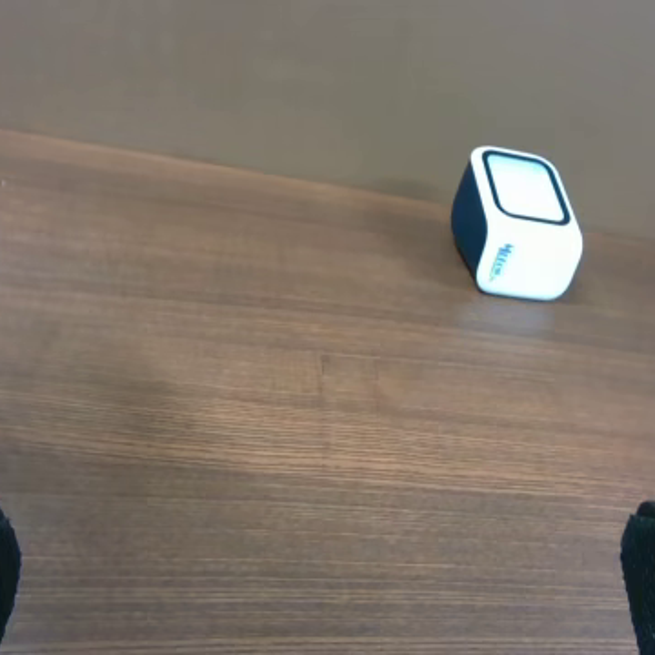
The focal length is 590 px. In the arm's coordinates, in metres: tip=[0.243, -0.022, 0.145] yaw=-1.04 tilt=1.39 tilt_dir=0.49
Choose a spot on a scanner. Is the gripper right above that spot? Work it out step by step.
Scanner: at (523, 222)
Going straight down, the gripper lands: below the picture
Offset right in the picture ≈ 0.189 m
Offset up in the picture ≈ 0.382 m
Picture right, in the arm's axes = (cos(yaw), sin(yaw)) = (cos(-1.04), sin(-1.04)) = (0.506, -0.862)
Picture up, in the arm's axes = (-sin(yaw), cos(yaw)) = (0.862, 0.506)
Move = offset right × picture right + offset up × picture up = 0.189 × (0.506, -0.862) + 0.382 × (0.862, 0.506) = (0.425, 0.030) m
Target = tip + move = (0.243, -0.022) + (0.425, 0.030) = (0.668, 0.008) m
Distance to move = √(0.425² + 0.030²) = 0.426 m
Lined up (within 0.02 m)? 0.426 ≥ 0.02, so no
